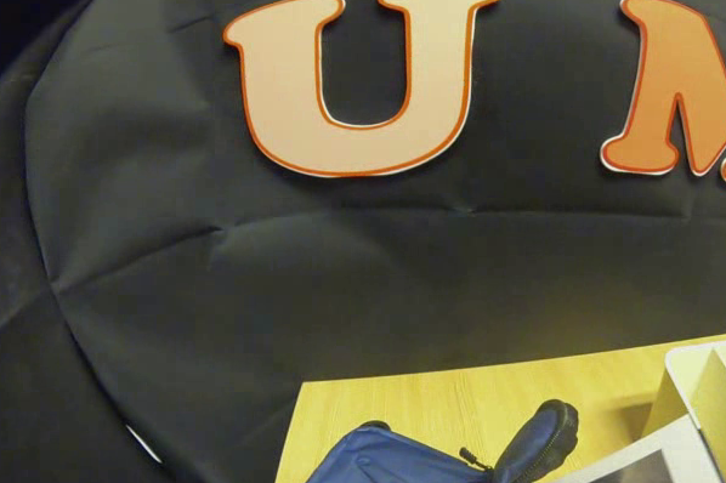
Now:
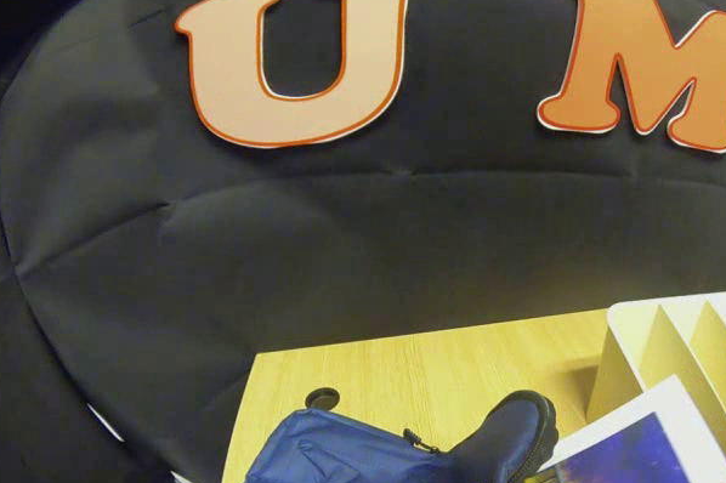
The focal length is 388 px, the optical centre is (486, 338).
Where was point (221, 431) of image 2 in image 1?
[265, 457]
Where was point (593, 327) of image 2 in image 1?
[640, 366]
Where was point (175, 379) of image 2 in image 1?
[217, 403]
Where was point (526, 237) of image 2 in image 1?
[582, 276]
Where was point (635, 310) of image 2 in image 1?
[690, 353]
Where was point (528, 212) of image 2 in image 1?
[586, 252]
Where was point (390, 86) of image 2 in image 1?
[456, 120]
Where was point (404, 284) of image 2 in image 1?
[459, 320]
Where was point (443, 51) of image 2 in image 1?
[509, 87]
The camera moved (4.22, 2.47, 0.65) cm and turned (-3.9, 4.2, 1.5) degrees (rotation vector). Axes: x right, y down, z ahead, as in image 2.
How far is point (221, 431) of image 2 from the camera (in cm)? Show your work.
Same point in image 1: (265, 457)
Lens distortion: too large to triangulate
Depth by eye ≈ 65.1 cm
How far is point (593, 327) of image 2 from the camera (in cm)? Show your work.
Same point in image 1: (640, 366)
Lens distortion: too large to triangulate
Depth by eye ≈ 73.2 cm
